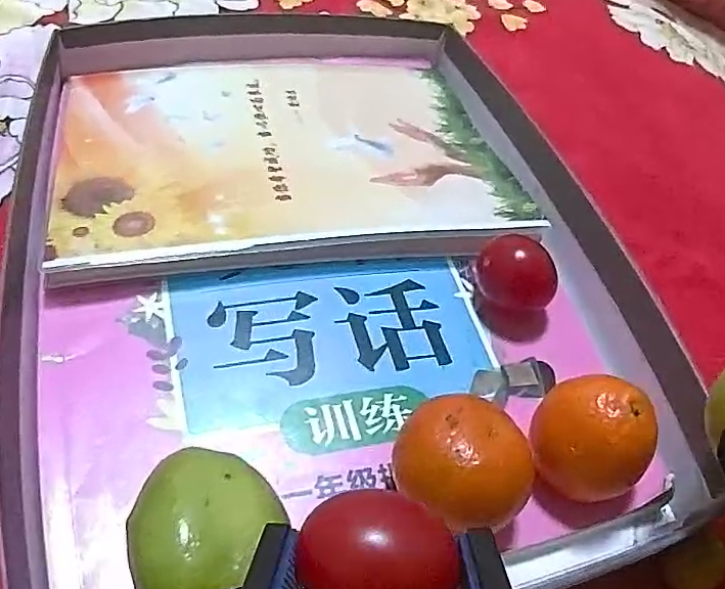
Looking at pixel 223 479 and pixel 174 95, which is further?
pixel 174 95

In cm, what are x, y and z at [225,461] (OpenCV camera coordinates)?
(-3.5, 4.2, 15.3)

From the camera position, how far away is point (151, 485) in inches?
5.64

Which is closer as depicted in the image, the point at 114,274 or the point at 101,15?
the point at 114,274

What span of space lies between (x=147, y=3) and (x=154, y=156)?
0.168 meters

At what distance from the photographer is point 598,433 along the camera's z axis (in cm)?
17.8

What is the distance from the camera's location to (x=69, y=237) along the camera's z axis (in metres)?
0.217

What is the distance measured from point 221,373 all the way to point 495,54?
283 millimetres

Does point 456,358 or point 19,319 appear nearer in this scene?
point 19,319

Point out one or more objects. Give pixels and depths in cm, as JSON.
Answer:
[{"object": "books", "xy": [275, 174], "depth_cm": 26.3}, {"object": "red tomato", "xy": [379, 564], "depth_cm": 10.2}, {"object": "small tomato", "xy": [515, 273], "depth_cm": 23.2}, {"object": "tray", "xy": [19, 399], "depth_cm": 17.1}, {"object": "green fruit", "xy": [193, 537], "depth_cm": 13.3}]

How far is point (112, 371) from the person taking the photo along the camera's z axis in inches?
7.82

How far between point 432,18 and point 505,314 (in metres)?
0.246

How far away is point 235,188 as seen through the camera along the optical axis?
25.1cm

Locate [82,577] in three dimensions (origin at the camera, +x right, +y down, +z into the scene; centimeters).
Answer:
(-8.1, 7.7, 15.3)

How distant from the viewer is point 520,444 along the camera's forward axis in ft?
0.568

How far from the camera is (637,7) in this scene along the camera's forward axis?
0.498 meters

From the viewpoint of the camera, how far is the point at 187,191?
0.245m
